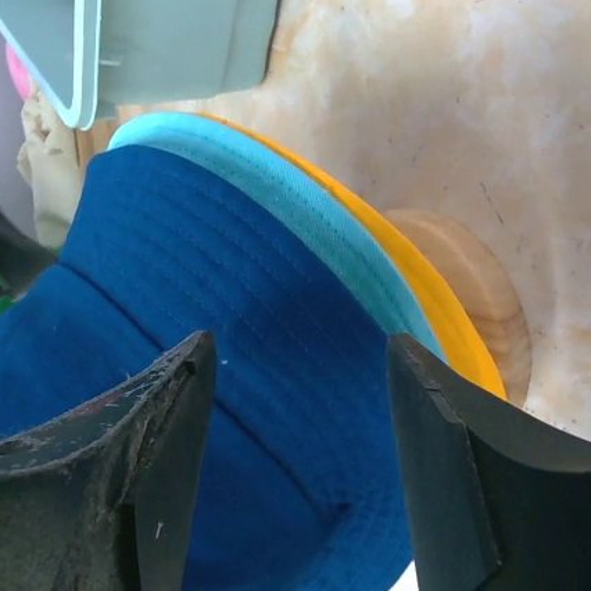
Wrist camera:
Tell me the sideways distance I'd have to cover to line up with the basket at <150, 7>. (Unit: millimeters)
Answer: 91 millimeters to the left
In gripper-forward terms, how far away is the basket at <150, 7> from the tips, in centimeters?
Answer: 23.3 centimeters
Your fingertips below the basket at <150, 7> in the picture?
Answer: yes
